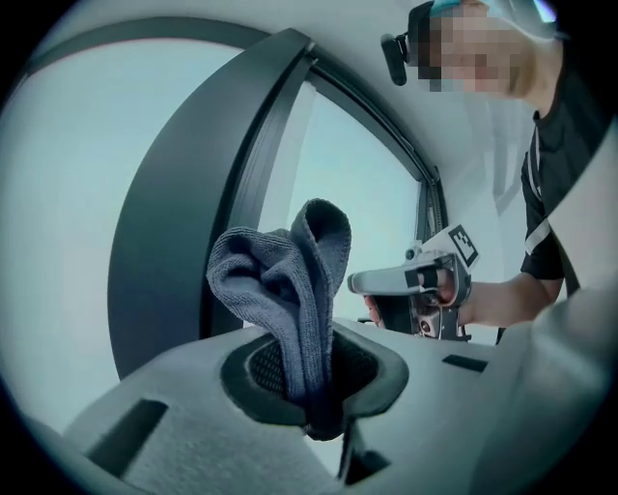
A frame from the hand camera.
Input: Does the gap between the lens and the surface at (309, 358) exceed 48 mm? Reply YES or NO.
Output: YES.
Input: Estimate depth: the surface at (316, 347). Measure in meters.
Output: Around 0.077 m.
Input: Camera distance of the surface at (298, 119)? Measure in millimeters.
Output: Around 313 mm.
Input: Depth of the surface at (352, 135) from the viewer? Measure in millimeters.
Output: Around 420 mm.
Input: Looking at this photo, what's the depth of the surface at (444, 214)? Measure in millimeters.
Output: Around 570 mm.
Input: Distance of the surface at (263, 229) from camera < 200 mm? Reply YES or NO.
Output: NO.
